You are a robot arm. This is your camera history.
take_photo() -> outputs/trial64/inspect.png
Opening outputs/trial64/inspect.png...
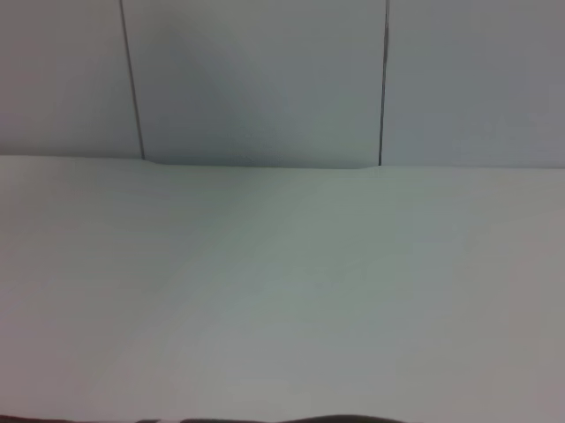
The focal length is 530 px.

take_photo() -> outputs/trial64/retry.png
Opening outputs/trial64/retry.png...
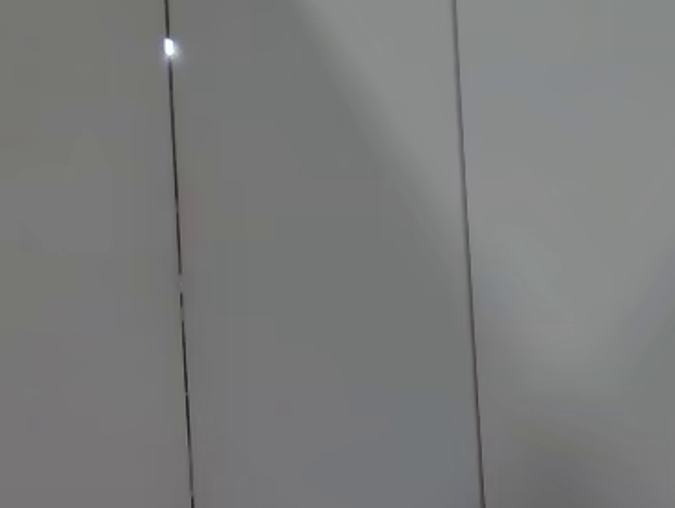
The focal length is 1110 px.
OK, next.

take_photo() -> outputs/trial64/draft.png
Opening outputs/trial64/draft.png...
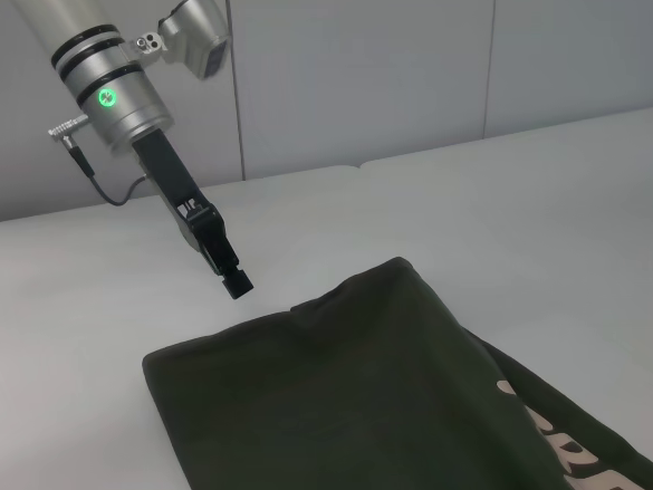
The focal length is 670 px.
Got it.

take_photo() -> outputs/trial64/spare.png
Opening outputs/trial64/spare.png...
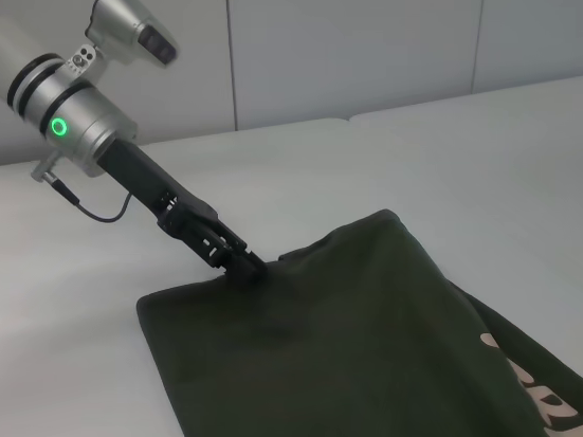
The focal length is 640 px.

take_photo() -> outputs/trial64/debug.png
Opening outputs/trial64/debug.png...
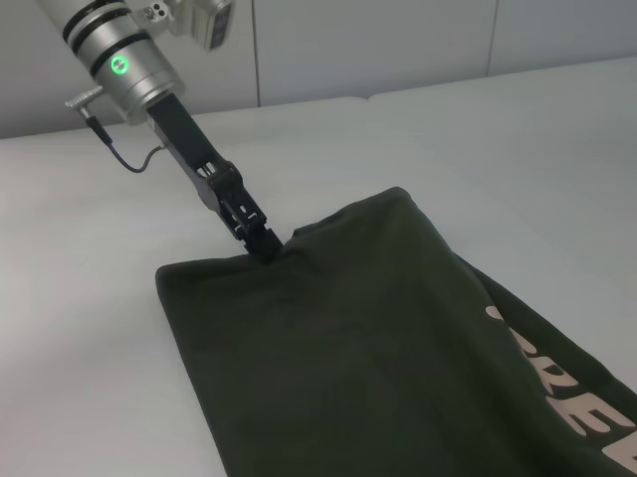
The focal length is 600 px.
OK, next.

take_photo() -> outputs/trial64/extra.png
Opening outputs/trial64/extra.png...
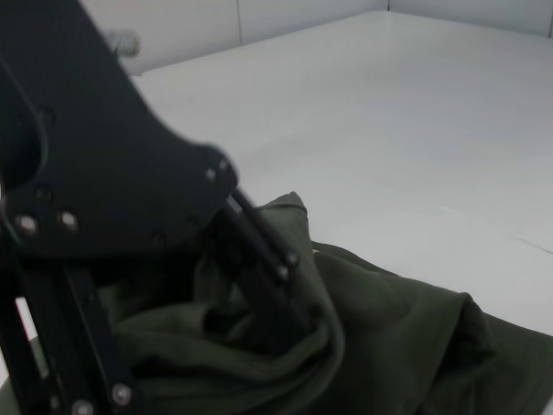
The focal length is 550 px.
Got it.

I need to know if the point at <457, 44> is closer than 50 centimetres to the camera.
Nope.

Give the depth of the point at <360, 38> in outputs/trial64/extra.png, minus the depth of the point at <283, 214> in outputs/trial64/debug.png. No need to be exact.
44 centimetres.

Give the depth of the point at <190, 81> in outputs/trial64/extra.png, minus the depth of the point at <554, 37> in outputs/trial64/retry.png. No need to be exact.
-13 centimetres.

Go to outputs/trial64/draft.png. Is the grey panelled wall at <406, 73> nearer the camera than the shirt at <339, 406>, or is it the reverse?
The shirt.

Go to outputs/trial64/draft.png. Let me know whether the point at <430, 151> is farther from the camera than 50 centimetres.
Yep.

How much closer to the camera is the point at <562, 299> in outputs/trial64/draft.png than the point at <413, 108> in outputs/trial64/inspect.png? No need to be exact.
18 centimetres.

